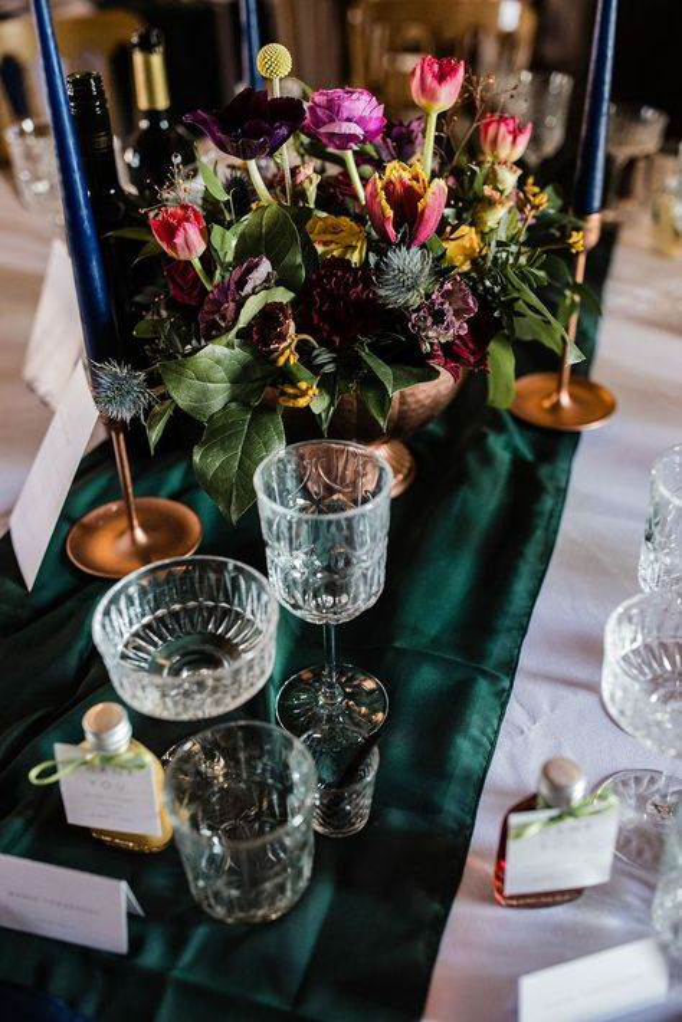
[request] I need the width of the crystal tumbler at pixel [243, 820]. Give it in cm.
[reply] 7.7 cm.
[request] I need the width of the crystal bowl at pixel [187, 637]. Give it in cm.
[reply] 10.7 cm.
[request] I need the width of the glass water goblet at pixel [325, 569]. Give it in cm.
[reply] 6.9 cm.
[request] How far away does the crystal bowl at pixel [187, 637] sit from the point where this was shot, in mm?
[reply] 945 mm.
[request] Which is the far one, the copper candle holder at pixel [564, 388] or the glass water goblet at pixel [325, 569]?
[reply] The copper candle holder.
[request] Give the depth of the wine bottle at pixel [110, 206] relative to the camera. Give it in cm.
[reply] 105.5 cm.
